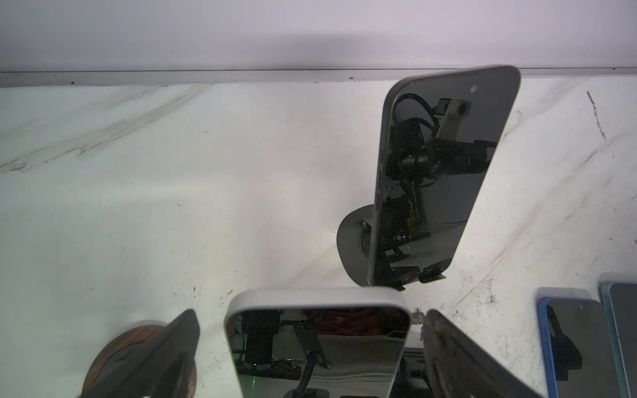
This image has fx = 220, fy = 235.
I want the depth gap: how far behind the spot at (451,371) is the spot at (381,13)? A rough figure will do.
Depth difference is 17 centimeters.
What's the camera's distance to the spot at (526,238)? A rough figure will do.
The camera is 27 centimeters from the spot at (526,238).
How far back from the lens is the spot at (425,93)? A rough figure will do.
Maybe 10 centimeters.
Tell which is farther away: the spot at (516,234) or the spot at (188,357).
The spot at (516,234) sits farther back.
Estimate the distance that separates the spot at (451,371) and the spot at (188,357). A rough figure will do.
They're about 10 centimeters apart.
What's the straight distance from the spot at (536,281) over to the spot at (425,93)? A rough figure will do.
Best guess: 29 centimeters.
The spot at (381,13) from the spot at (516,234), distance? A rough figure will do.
Looks like 29 centimeters.
